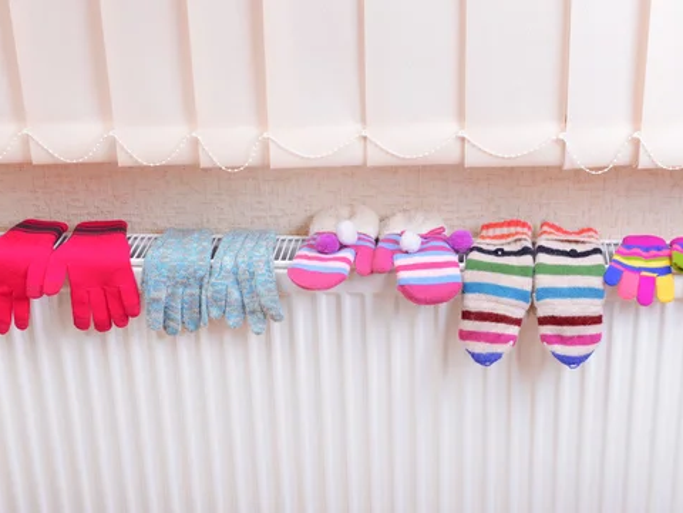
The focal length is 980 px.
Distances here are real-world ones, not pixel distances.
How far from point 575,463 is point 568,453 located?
0.06 ft

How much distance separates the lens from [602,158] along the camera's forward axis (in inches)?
49.7

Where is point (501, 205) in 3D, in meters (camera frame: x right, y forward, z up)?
(0.23, 1.39, 0.07)

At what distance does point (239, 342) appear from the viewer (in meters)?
1.38

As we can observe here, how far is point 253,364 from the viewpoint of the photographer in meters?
1.38

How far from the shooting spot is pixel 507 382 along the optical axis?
1.36 metres

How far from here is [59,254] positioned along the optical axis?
1325 millimetres

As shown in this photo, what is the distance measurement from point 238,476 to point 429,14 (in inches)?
28.1

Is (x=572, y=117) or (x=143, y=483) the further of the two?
(x=143, y=483)

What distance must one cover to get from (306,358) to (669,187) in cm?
56

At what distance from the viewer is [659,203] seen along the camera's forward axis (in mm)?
1365

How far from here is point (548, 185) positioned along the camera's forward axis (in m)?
1.38

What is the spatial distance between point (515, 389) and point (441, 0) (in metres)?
0.53

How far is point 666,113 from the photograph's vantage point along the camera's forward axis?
1.24m

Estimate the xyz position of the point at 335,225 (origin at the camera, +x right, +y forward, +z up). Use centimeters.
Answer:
(-1, 136, 4)

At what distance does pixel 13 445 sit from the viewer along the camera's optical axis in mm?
1463

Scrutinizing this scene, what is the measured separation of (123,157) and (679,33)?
2.39 ft

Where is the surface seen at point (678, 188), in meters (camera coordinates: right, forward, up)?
(0.47, 1.36, 0.09)

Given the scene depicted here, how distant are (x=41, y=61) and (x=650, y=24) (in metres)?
0.77
